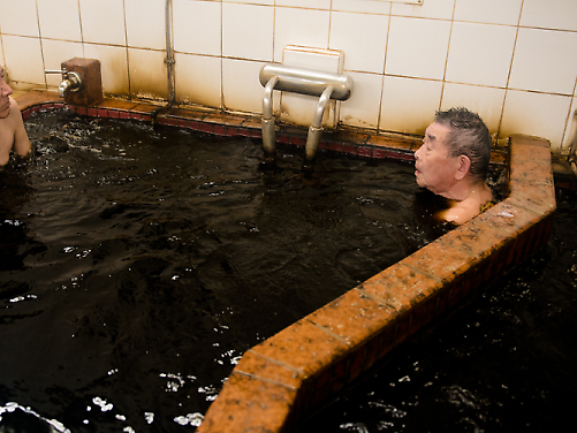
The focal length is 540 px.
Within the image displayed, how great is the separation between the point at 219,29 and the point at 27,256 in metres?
2.62

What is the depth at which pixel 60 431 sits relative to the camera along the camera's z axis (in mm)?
1853

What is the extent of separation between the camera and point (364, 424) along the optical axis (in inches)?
76.5

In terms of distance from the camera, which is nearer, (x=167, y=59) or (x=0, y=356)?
(x=0, y=356)

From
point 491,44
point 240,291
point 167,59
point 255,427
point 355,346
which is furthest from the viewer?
point 167,59

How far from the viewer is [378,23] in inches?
162

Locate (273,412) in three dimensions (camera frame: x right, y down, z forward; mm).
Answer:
(-45, 564, 1556)

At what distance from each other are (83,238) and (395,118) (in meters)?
2.63

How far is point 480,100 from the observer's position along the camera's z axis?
4140 millimetres

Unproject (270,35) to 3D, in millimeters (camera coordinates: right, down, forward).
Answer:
(-153, -1486, 4378)

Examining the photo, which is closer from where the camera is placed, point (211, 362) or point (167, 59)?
point (211, 362)

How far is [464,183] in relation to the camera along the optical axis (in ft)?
11.0

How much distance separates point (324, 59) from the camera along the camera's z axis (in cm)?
415

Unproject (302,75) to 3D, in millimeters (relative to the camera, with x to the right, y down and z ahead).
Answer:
(103, -1084, 4129)

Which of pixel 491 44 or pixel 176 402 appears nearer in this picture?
pixel 176 402

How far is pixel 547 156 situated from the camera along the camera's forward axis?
12.3 ft

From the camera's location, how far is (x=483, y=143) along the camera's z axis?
10.6 ft

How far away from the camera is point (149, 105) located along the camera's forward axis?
4.87 meters

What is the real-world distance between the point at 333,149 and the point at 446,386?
2503 millimetres

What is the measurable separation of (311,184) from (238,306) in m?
1.46

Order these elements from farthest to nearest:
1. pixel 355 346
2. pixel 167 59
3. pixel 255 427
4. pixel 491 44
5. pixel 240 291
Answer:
pixel 167 59, pixel 491 44, pixel 240 291, pixel 355 346, pixel 255 427

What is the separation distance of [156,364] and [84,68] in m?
3.38

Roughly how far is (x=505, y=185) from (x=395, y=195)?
0.71m
